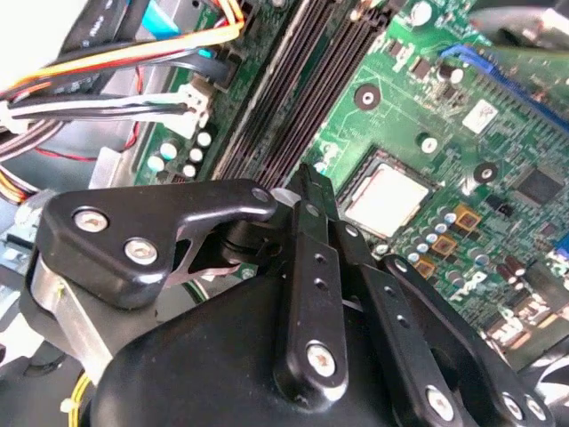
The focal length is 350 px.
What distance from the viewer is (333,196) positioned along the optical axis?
15.1 centimetres

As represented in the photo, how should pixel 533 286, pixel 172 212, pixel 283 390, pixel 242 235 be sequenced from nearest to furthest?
pixel 283 390 → pixel 172 212 → pixel 242 235 → pixel 533 286

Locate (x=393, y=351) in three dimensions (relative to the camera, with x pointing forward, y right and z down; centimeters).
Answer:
(7.6, 2.4, 3.1)

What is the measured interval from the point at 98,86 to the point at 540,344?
0.263 metres

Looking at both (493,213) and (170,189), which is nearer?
(170,189)

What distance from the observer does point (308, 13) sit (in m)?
0.139

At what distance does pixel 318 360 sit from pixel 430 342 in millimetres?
55

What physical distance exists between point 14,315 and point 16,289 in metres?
0.010

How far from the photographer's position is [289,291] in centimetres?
8.1

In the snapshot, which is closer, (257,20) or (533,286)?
(257,20)

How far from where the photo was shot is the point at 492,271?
211mm

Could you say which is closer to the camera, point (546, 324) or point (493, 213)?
point (493, 213)

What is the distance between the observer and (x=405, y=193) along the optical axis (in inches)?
7.03

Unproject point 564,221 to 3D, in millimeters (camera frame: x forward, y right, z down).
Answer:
(194, 156, 6)

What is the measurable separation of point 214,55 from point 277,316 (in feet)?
0.338

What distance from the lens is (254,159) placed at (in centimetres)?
17.4

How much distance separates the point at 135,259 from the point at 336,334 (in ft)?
0.144

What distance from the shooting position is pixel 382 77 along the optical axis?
0.517ft

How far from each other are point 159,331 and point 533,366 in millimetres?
193

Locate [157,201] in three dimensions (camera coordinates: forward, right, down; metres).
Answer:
(0.089, -0.032, -0.002)

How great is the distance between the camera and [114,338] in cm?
6.5

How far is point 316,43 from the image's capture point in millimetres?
146

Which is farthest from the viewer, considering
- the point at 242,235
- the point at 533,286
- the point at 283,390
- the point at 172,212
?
the point at 533,286
